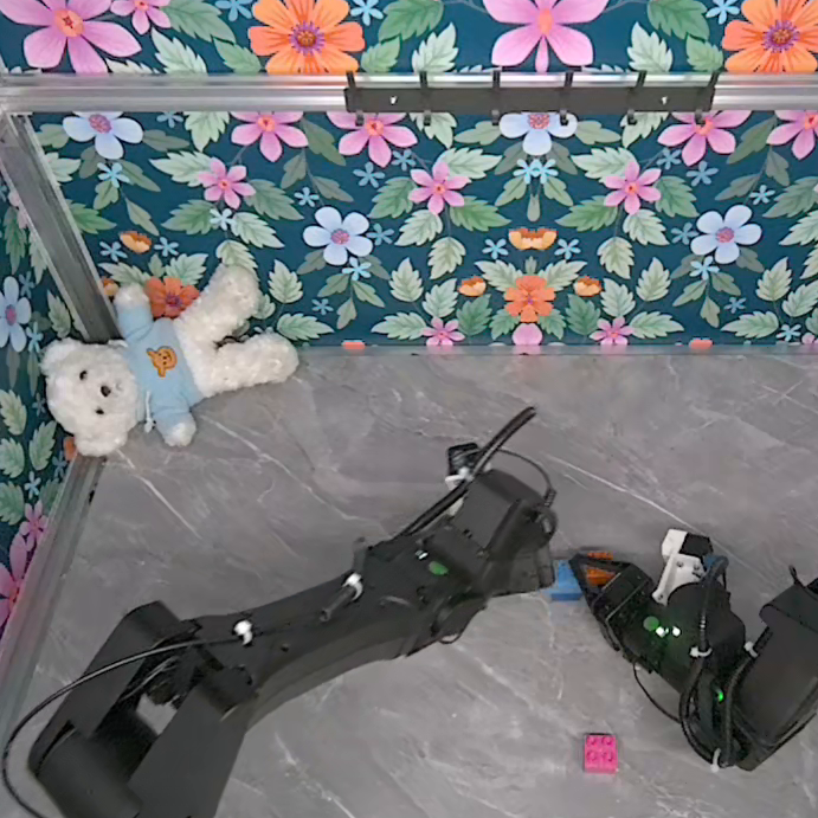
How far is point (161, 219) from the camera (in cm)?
110.0
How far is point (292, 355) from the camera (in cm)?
115.6
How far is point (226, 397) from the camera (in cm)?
116.4
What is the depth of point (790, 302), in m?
1.200
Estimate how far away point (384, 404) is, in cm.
116.6
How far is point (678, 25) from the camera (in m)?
0.914
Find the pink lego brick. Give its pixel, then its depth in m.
(603, 752), 0.858 m
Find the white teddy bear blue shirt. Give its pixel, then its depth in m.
(150, 373), 1.099 m
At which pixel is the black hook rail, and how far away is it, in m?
(565, 100), 0.931 m
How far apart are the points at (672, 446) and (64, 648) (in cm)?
75.6
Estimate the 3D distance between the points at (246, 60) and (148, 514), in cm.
53.9
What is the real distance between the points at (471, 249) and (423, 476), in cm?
30.4
